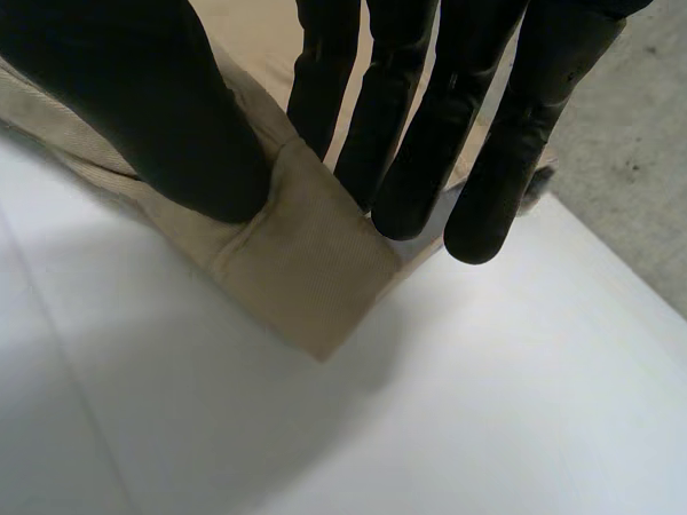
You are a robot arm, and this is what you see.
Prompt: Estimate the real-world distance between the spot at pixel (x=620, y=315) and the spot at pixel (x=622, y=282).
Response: The distance is about 0.06 m.

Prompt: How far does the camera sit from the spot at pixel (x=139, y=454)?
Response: That's 0.20 m.

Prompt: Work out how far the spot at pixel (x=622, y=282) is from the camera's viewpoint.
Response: Approximately 0.47 m.

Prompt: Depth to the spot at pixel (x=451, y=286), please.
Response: That's 0.34 m.

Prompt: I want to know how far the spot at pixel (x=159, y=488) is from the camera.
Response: I'd say 0.20 m.

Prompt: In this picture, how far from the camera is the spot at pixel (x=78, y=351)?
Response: 0.21 m or so.

